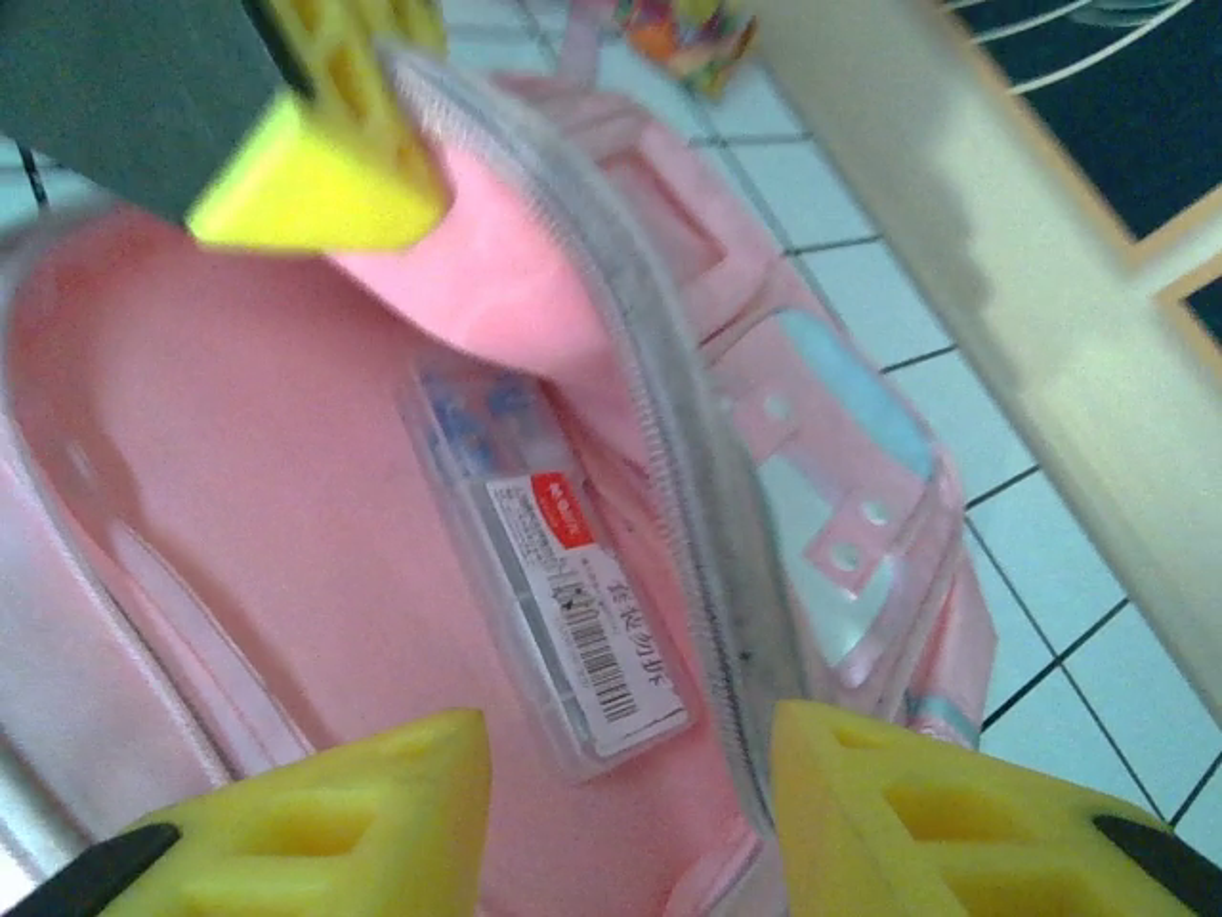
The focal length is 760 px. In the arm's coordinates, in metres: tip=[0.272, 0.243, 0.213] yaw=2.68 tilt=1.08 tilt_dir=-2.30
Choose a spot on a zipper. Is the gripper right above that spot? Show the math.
Zipper: at (493, 128)
Spot straight below the gripper: (446, 825)
Error right in the image ≈ -0.028 m, after correcting for the viewing angle (in raw pixels, the point is right of the landing spot)
Error up in the image ≈ 0.089 m
Image right, in the arm's axes = (cos(yaw), sin(yaw)) = (cos(2.68), sin(2.68)) = (-0.895, 0.445)
Image up, in the arm's axes = (-sin(yaw), cos(yaw)) = (-0.445, -0.895)
Move = error right × image right + error up × image up = -0.028 × (-0.895, 0.445) + 0.089 × (-0.445, -0.895) = (-0.015, -0.092) m
Target = tip + move = (0.272, 0.243) + (-0.015, -0.092) = (0.257, 0.151) m
Length of the move = √((-0.015)² + (-0.092)²) = 0.093 m
Lined up (within 0.02 m)? 0.093 ≥ 0.02, so no
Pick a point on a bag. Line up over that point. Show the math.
Bag: at (243, 587)
Spot straight below the gripper: (446, 825)
Error right in the image ≈ -0.052 m
Error up in the image ≈ 0.046 m
Image right, in the arm's axes = (cos(yaw), sin(yaw)) = (cos(2.68), sin(2.68)) = (-0.895, 0.445)
Image up, in the arm's axes = (-sin(yaw), cos(yaw)) = (-0.445, -0.895)
Move = error right × image right + error up × image up = -0.052 × (-0.895, 0.445) + 0.046 × (-0.445, -0.895) = (0.026, -0.064) m
Target = tip + move = (0.272, 0.243) + (0.026, -0.064) = (0.298, 0.179) m
Length of the move = √(0.026² + (-0.064)²) = 0.069 m
Lined up to begin with (within 0.02 m)? 0.069 ≥ 0.02, so no
